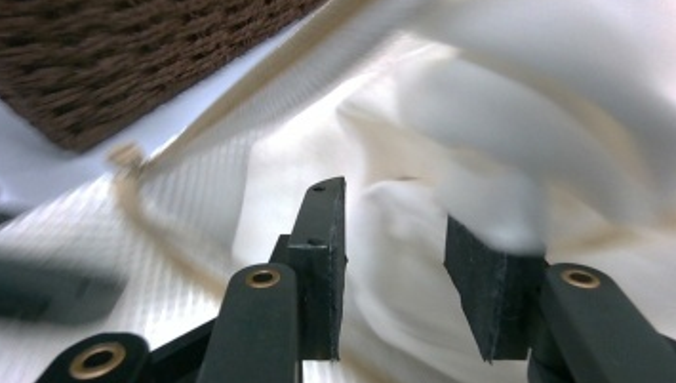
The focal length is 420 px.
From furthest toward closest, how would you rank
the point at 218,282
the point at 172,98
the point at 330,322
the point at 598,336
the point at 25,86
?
the point at 172,98
the point at 25,86
the point at 218,282
the point at 330,322
the point at 598,336

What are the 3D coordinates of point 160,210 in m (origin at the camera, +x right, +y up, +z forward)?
(-0.073, -0.008, 0.177)

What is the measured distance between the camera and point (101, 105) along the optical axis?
0.199m

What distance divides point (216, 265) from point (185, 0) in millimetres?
135

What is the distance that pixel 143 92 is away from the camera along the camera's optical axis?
211 mm

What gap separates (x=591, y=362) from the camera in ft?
0.171

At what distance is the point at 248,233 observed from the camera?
0.538 feet

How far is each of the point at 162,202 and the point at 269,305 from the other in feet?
0.433

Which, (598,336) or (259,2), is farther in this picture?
(259,2)

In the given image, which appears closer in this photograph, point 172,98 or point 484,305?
point 484,305

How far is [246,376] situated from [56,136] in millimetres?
189

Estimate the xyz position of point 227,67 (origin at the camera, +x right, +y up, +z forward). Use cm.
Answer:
(-6.3, 7.2, 24.2)

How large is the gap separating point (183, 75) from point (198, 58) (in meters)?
0.013

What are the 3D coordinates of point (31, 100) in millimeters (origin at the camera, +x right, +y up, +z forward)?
(-128, 38, 179)

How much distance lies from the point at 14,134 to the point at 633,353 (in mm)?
263

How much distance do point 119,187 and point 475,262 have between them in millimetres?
160

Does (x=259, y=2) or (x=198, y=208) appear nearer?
(x=198, y=208)

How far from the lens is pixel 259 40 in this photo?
25.3cm

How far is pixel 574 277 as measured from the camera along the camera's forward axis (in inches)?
2.72

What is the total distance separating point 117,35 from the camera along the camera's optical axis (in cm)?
18.9

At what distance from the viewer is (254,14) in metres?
0.240

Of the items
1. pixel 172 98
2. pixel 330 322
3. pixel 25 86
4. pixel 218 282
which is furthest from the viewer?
pixel 172 98

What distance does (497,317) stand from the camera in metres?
0.075
